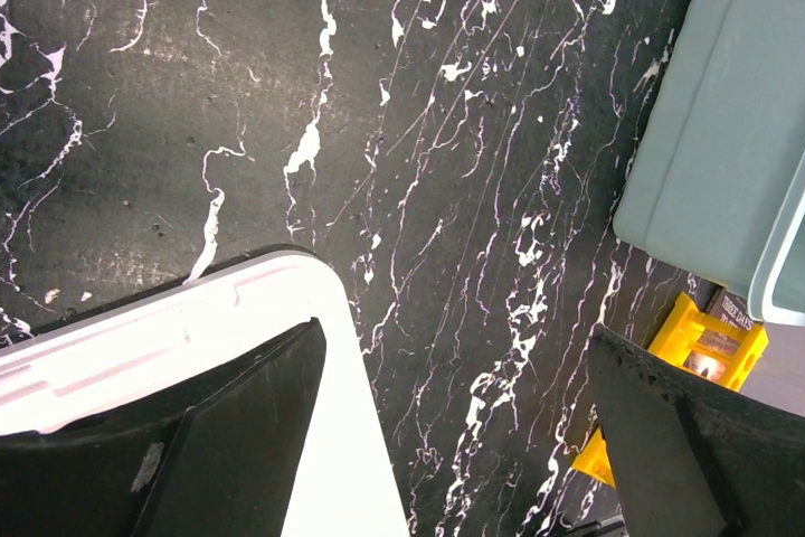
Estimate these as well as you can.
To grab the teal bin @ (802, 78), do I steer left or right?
right
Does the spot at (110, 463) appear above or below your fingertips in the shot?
below
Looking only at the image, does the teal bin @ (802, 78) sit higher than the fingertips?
yes
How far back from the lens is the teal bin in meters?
0.308 m
